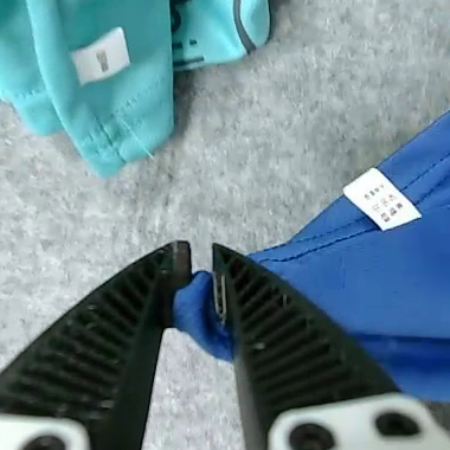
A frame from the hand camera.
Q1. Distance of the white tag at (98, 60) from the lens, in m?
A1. 0.163 meters

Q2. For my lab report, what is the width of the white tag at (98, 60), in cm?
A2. 1.7 centimeters

